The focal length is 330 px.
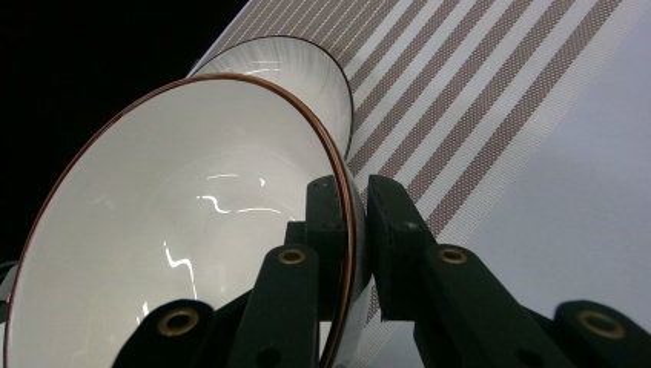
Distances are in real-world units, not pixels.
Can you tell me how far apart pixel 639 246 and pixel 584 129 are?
0.067 m

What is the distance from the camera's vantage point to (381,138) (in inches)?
9.27

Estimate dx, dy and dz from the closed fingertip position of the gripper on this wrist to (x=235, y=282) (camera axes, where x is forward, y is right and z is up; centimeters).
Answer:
(6.4, -5.6, -4.6)

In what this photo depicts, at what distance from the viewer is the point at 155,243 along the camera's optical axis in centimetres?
17.9

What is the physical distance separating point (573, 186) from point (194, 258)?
0.696 ft

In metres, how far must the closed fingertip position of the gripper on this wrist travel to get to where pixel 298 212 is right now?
0.063

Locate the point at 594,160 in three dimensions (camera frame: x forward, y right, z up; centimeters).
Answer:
(18.2, 14.9, 1.3)

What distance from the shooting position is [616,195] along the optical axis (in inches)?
6.83

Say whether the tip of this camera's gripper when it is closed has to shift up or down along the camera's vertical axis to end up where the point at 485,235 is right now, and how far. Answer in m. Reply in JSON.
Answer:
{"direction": "down", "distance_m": 0.023}

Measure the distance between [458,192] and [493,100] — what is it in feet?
0.215

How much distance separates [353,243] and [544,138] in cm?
17.4

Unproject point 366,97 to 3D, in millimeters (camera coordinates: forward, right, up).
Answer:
(252, 31, 65)

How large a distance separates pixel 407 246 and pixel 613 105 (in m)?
0.193

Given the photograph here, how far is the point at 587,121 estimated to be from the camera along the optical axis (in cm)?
19.0

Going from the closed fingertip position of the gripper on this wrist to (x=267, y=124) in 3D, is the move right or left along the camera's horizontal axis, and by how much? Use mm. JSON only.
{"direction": "left", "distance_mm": 33}

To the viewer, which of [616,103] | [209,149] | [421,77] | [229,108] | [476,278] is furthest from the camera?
[421,77]

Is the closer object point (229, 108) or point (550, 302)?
point (229, 108)

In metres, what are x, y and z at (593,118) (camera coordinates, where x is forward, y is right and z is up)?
(0.189, 0.153, 0.037)

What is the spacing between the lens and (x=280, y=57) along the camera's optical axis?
0.271 metres

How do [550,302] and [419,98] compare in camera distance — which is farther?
[419,98]

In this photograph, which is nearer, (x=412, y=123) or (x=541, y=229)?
(x=541, y=229)

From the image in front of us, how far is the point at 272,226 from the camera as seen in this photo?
0.575 feet

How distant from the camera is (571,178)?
18.3cm

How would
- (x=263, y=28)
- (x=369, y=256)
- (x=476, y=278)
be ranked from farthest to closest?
(x=263, y=28) → (x=369, y=256) → (x=476, y=278)

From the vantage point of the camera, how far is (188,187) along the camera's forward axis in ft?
0.572

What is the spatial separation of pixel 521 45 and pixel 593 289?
15.4 cm

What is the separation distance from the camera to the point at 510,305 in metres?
0.055
